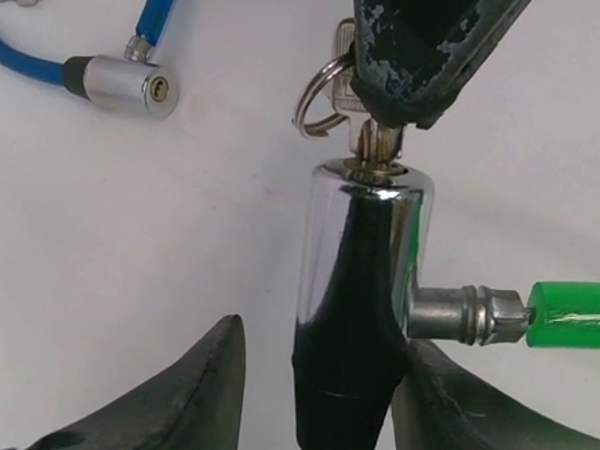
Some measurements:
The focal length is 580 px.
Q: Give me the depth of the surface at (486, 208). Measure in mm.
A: I'd say 220 mm.
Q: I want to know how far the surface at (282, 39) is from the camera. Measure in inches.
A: 10.9 in from the camera.
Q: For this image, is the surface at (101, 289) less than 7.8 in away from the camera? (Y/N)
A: N
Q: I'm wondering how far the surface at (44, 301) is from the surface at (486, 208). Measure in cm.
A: roughly 22.0 cm
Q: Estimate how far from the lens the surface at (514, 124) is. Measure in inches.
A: Close to 8.8 in.
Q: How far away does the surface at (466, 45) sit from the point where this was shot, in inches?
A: That's 3.3 in.
